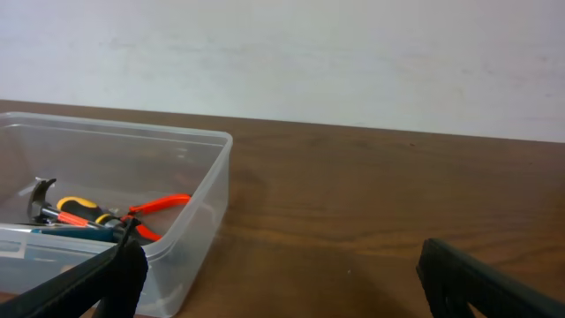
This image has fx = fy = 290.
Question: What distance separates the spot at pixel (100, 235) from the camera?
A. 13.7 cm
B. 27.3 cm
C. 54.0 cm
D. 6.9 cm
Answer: B. 27.3 cm

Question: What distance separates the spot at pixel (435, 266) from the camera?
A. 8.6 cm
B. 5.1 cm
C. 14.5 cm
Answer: A. 8.6 cm

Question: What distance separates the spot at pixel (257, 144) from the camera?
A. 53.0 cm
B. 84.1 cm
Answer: A. 53.0 cm

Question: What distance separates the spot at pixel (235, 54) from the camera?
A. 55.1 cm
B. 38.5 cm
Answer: A. 55.1 cm

